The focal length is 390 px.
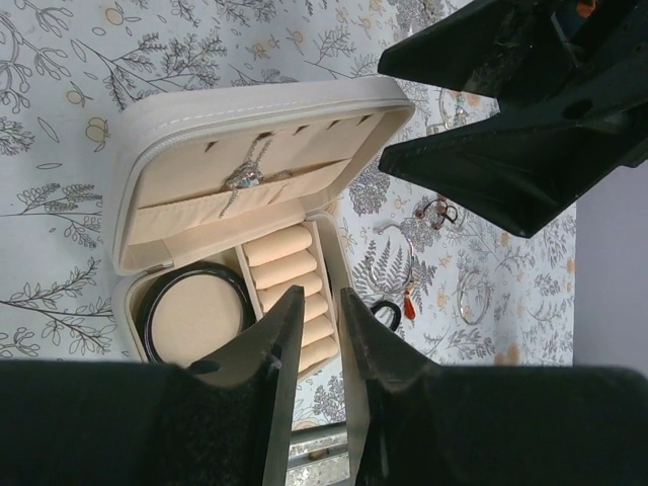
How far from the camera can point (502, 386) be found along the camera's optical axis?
1.33 inches

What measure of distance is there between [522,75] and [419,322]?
252mm

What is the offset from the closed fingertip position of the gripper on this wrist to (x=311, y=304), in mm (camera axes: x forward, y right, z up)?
(128, -7, -21)

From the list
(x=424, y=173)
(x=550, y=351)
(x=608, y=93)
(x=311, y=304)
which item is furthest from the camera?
(x=550, y=351)

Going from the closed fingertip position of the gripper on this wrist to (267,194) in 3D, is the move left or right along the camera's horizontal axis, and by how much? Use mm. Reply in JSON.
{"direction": "left", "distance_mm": 31}

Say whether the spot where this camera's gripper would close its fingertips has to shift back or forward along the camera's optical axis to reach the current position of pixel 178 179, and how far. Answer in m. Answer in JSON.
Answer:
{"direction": "forward", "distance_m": 0.022}

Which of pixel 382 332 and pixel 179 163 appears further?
pixel 179 163

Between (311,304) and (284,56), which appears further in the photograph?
(284,56)

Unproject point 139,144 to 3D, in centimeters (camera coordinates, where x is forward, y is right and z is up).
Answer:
(12.5, -6.0, 3.3)

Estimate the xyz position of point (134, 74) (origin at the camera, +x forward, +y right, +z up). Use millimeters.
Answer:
(228, -112, 102)

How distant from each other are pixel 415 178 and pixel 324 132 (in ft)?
0.183

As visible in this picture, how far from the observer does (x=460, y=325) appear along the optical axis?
0.449 metres

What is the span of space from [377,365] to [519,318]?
1.789ft

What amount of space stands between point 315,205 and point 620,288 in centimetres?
69.7

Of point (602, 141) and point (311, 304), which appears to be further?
point (311, 304)

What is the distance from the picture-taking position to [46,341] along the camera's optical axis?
7.82 inches

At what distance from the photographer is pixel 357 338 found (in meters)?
0.096

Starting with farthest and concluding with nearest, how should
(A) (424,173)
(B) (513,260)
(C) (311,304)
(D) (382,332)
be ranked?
1. (B) (513,260)
2. (C) (311,304)
3. (A) (424,173)
4. (D) (382,332)

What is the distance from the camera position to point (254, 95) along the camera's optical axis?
0.487ft

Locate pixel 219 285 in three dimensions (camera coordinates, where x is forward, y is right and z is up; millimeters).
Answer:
(252, -68, -23)

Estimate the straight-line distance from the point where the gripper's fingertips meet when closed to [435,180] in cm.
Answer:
8.4

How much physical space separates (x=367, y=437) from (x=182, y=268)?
19.5cm

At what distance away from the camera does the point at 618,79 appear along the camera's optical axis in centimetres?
13.5

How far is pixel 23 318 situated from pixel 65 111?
0.108m

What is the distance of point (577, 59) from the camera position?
7.26 inches

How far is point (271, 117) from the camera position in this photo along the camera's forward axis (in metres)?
0.147

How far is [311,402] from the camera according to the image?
30.9 cm
